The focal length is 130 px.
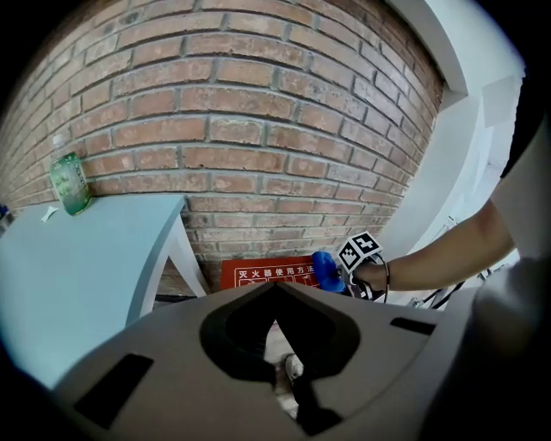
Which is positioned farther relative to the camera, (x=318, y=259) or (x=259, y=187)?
(x=318, y=259)

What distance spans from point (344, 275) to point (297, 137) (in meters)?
0.36

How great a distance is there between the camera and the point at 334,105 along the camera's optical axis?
0.23 m

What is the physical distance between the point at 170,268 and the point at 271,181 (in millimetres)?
532

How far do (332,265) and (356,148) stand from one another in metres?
0.38

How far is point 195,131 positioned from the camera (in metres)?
0.21

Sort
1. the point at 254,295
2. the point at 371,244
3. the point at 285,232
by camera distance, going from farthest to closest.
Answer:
the point at 285,232
the point at 371,244
the point at 254,295

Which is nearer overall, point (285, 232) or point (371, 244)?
point (371, 244)

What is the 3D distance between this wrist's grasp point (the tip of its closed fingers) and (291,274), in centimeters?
33.0

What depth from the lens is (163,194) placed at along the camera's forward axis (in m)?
0.26

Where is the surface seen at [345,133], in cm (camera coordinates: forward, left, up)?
(27.9, -18.1, 22.0)

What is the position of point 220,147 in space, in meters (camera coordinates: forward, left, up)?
(0.245, 0.116, 0.151)

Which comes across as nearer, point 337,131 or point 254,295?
point 254,295

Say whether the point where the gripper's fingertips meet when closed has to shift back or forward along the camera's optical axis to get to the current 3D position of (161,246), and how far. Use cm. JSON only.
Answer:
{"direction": "forward", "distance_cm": 6.5}

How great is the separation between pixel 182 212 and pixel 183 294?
0.60 m

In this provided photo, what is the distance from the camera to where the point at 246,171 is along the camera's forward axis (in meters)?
0.29

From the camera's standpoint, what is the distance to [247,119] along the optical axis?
0.22m

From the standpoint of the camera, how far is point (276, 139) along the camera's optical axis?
0.856 feet

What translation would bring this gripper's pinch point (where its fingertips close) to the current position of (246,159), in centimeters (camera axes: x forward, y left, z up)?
(16.5, 7.3, 18.6)

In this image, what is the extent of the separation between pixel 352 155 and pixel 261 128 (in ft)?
0.87

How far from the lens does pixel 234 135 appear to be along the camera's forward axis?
9.34 inches

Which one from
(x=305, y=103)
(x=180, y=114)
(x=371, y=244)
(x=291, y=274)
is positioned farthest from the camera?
(x=291, y=274)

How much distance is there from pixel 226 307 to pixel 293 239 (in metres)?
0.43

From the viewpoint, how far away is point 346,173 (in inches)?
14.04

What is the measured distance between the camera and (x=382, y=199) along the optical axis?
47.5cm

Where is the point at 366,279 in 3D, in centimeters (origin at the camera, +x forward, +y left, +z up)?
(26.4, -22.1, -14.8)

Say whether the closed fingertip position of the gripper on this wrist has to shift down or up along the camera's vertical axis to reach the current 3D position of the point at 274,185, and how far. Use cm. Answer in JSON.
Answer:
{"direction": "up", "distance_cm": 13.9}
